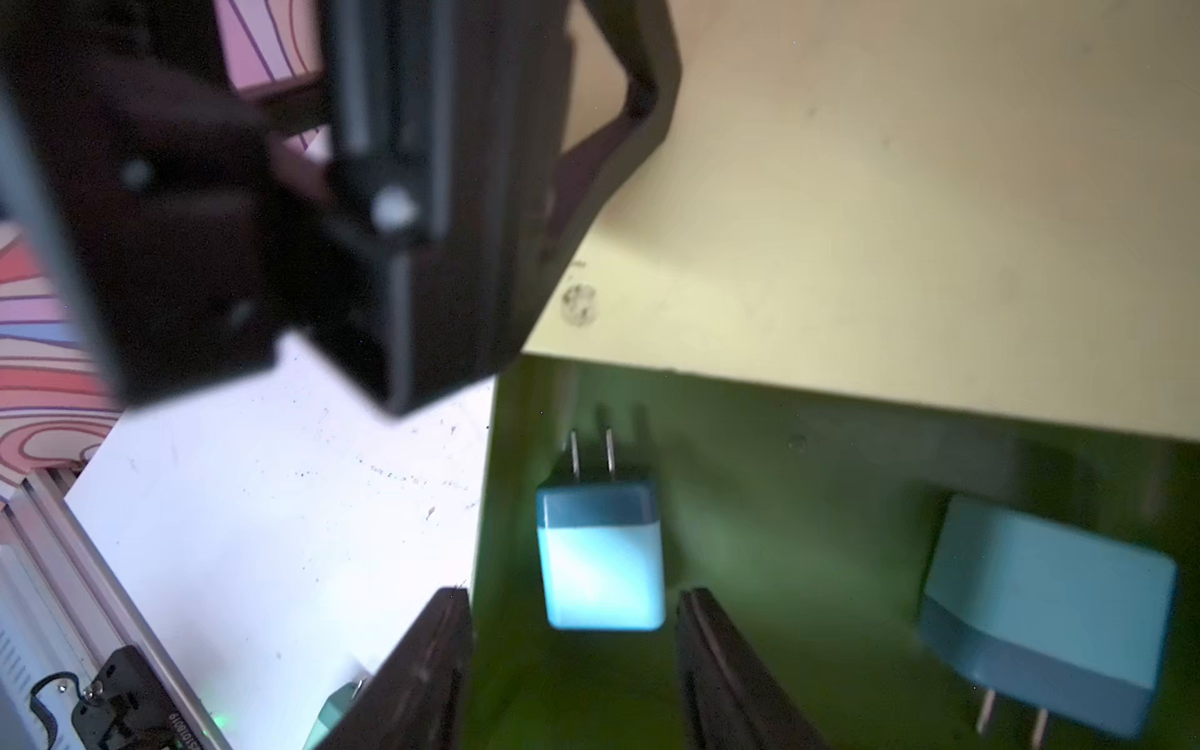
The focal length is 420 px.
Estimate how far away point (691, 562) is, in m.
0.162
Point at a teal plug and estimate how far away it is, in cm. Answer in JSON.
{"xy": [600, 558], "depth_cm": 13.9}
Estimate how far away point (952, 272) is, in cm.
8.8
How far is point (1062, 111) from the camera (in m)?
0.084
